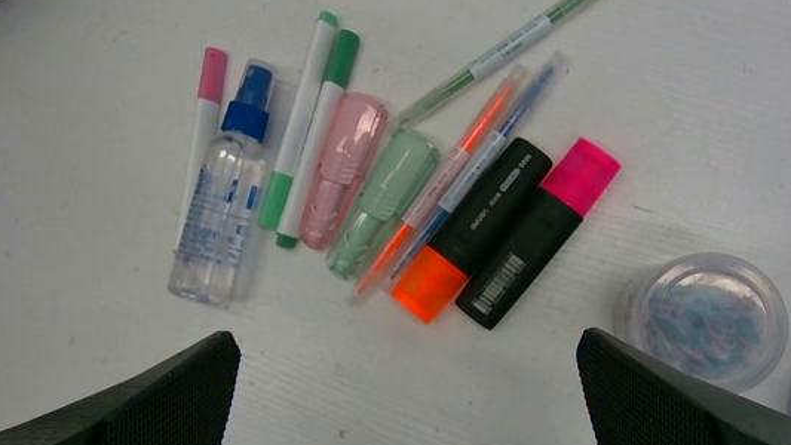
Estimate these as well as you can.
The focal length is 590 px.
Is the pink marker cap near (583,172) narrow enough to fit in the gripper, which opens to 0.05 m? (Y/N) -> Y
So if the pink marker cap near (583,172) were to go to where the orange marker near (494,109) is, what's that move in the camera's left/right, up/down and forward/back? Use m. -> left 0.041 m; up 0.036 m; forward 0.018 m
